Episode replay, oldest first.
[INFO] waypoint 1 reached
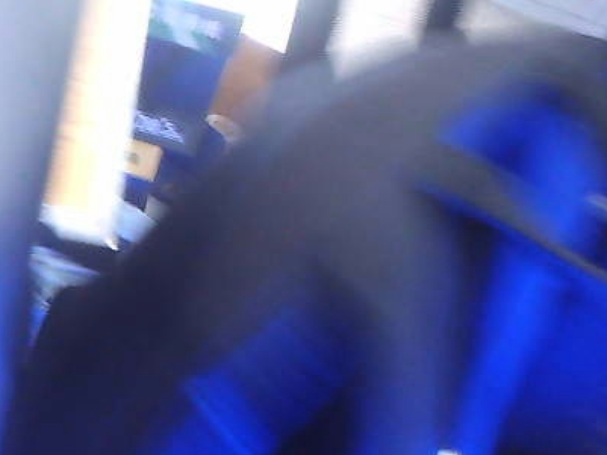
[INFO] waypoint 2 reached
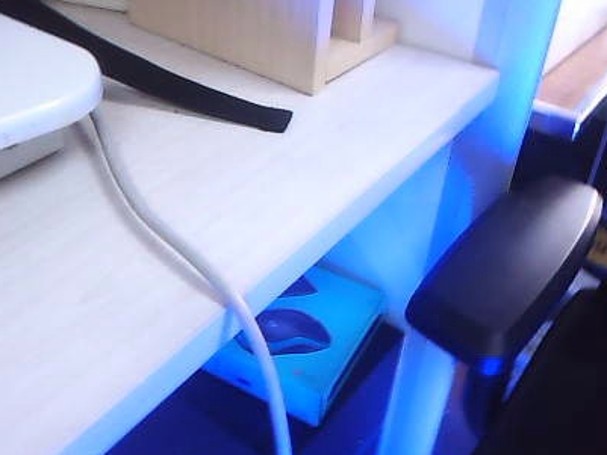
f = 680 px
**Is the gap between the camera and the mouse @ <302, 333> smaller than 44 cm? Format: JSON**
{"answer": false}

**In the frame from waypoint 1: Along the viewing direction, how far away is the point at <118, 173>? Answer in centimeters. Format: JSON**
{"answer_cm": 36.3}

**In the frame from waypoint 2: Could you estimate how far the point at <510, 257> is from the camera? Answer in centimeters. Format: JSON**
{"answer_cm": 51.5}

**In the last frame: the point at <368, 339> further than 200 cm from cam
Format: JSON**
{"answer": false}

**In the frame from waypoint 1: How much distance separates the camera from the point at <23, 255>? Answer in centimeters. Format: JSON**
{"answer_cm": 26.7}

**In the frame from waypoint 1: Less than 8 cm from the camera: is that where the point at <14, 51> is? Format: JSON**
{"answer": false}

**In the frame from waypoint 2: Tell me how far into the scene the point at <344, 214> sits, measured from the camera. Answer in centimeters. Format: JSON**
{"answer_cm": 39.3}

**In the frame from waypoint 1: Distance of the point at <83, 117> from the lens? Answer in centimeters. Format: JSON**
{"answer_cm": 37.8}

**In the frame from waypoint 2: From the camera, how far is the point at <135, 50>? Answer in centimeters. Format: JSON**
{"answer_cm": 53.9}

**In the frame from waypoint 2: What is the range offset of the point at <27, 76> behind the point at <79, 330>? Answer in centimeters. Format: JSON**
{"answer_cm": 7.0}

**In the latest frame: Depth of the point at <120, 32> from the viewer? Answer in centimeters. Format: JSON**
{"answer_cm": 56.8}

